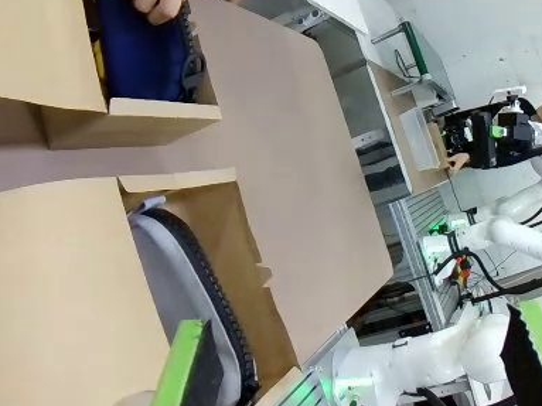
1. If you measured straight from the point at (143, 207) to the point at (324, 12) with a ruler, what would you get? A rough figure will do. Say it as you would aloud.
One thousand one hundred ninety-four millimetres.
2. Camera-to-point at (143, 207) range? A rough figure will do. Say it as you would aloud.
Four hundred sixty-one millimetres.
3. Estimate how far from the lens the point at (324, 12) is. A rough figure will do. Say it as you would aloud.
One thousand four hundred seventy millimetres.
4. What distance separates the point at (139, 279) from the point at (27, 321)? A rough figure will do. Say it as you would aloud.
One hundred eight millimetres.
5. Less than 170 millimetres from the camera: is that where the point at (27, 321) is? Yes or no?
No.
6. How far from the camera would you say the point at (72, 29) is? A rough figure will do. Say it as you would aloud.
Three hundred eighty-six millimetres.
